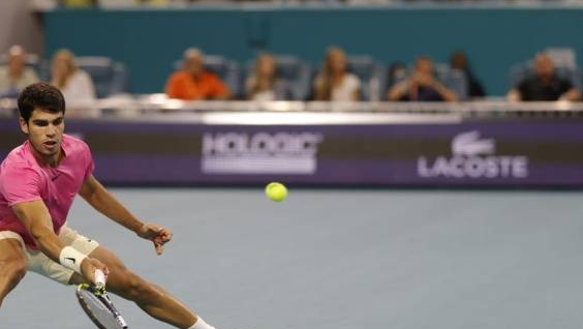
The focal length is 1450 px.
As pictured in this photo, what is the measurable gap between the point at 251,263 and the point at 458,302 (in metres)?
2.34

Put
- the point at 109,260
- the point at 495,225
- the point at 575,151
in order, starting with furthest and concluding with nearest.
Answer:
1. the point at 575,151
2. the point at 495,225
3. the point at 109,260

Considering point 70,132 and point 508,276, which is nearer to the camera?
point 508,276

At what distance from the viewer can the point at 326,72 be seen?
1820cm

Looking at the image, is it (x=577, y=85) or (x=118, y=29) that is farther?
(x=118, y=29)

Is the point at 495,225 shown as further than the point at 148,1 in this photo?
No

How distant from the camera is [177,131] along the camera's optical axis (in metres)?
17.6

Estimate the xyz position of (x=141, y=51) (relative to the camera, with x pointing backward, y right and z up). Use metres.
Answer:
(-23.70, -2.45, 1.85)

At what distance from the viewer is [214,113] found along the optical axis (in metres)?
17.6

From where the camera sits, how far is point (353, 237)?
1296cm

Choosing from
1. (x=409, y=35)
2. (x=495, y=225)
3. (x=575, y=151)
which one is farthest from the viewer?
(x=409, y=35)

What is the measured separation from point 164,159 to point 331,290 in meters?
7.85

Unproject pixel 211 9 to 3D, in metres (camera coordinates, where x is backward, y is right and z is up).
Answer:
(-23.24, -1.28, 2.47)

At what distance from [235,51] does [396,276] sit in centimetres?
1294

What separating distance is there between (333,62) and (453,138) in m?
1.92

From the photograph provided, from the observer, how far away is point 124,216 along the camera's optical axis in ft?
24.1

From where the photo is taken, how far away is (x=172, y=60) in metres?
23.6

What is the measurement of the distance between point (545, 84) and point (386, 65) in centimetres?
513

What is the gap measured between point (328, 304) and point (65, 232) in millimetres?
2608

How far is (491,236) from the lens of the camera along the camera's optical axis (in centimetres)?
1296

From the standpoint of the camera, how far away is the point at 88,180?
7306 mm

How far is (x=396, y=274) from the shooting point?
10.8 meters

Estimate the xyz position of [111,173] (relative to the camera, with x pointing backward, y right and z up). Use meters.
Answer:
(-17.71, -2.20, -0.11)
